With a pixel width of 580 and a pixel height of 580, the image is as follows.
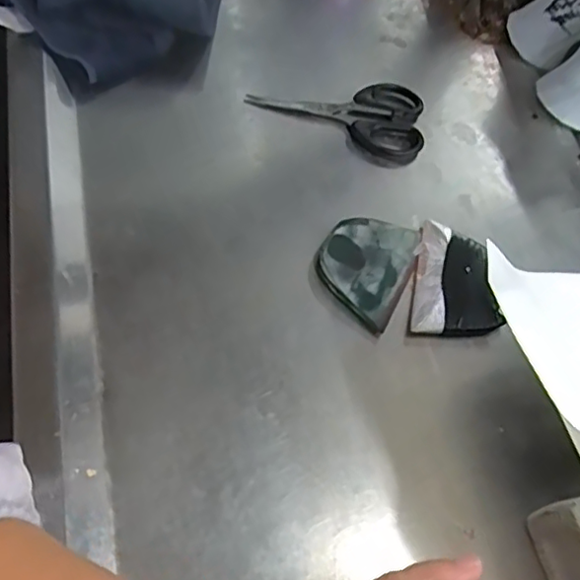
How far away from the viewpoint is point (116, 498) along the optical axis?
310mm

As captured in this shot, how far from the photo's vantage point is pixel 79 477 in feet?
1.01

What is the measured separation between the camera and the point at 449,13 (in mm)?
552

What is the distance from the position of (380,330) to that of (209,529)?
152 millimetres

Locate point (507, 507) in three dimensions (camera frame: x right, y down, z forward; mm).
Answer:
(119, 119, 335)

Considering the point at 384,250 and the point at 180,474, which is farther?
the point at 384,250

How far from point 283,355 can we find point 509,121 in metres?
0.28

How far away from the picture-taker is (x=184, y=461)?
1.058 feet

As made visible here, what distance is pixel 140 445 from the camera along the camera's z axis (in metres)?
0.32

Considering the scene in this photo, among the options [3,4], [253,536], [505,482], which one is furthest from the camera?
[3,4]

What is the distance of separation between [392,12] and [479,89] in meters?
0.11

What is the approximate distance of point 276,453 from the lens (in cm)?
33.1

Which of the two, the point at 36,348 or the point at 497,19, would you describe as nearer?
the point at 36,348

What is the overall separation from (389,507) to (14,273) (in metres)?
0.24

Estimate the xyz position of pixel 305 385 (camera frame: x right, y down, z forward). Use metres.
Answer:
(0.009, 0.055, 0.355)

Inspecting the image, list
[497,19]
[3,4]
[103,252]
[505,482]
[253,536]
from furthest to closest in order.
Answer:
1. [497,19]
2. [3,4]
3. [103,252]
4. [505,482]
5. [253,536]

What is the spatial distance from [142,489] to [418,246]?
0.23 metres

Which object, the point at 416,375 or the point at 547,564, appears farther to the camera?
the point at 416,375

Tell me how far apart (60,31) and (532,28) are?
0.38m

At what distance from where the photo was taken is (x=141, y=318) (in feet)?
1.17

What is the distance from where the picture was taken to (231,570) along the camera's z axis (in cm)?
29.9

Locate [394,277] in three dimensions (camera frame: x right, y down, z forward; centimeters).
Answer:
(6.7, -0.8, 39.4)

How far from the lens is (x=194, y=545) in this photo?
30.3cm
